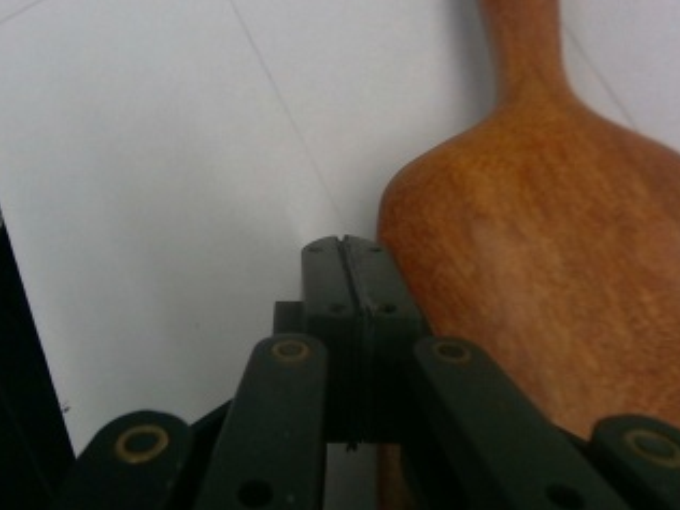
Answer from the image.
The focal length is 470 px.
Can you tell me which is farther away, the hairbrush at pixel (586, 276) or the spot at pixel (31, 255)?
Looks like the spot at pixel (31, 255).
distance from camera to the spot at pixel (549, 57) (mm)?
The spot at pixel (549, 57) sits about 127 millimetres away.
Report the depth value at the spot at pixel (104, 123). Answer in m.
Maybe 0.162 metres.
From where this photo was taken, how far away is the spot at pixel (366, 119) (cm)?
Approximately 15.6 centimetres.
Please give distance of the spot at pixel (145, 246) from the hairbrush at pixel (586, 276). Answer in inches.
Looks like 5.0 inches.
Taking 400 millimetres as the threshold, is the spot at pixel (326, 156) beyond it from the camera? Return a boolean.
false
